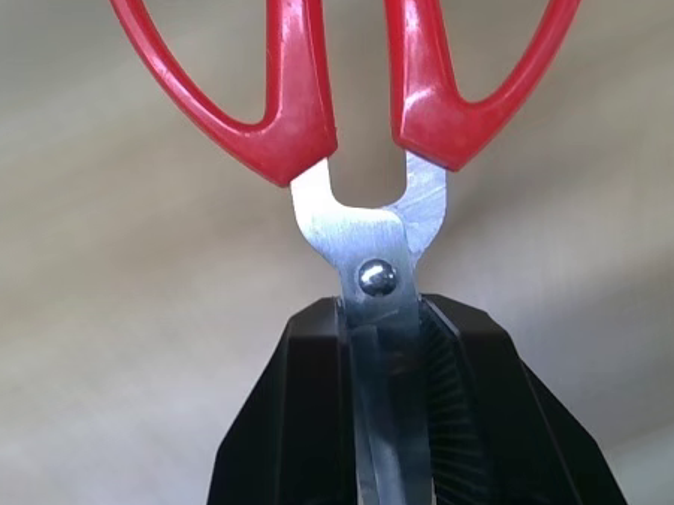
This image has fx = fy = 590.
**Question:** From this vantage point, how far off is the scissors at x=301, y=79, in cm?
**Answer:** 8.1 cm.

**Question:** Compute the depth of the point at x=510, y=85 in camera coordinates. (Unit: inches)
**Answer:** I'd estimate 3.3 in.

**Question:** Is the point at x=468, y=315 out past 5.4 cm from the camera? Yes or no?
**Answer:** Yes

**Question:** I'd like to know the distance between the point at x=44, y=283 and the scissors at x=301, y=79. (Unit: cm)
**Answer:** ~10.1 cm

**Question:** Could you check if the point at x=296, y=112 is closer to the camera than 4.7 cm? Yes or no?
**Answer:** No

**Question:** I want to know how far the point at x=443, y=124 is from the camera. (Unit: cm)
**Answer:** That's 8.4 cm.

